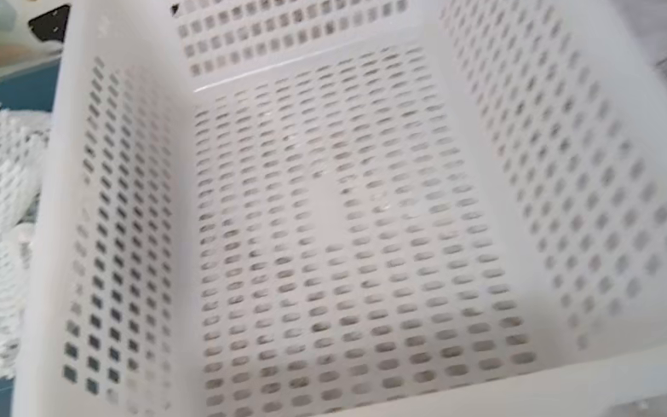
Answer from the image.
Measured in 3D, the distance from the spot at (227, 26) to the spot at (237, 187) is 11.8 cm.
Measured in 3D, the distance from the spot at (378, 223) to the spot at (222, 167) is 12.1 cm.
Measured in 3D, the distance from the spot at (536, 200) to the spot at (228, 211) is 18.4 cm.
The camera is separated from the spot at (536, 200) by 31.4 cm.
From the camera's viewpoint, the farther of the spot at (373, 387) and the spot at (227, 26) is the spot at (227, 26).
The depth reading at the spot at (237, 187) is 38.9 cm.
